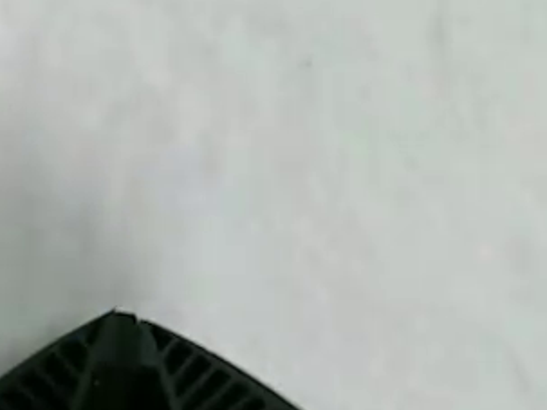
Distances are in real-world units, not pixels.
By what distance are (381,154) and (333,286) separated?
2.5 cm

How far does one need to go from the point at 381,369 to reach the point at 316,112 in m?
0.047

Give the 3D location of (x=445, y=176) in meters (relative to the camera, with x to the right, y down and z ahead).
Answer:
(0.029, -0.005, 0.147)

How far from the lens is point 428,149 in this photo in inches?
5.74

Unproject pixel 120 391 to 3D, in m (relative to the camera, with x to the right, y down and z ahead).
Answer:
(-0.022, 0.026, 0.114)

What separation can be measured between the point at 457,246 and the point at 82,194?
0.216 feet

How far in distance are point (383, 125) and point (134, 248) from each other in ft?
0.158

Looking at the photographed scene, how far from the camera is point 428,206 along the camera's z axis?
0.147 metres

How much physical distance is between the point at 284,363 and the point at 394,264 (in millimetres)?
26

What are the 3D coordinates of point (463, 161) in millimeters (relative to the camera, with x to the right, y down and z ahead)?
(32, -7, 147)

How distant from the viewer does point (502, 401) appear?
6.00 inches

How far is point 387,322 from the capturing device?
0.148 m

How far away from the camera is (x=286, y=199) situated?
0.146m

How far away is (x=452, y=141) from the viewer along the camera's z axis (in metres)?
0.146

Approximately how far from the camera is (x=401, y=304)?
0.148m

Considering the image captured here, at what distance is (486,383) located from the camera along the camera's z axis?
0.152 m

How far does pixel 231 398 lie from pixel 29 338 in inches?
1.94

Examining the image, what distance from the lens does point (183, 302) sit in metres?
0.146
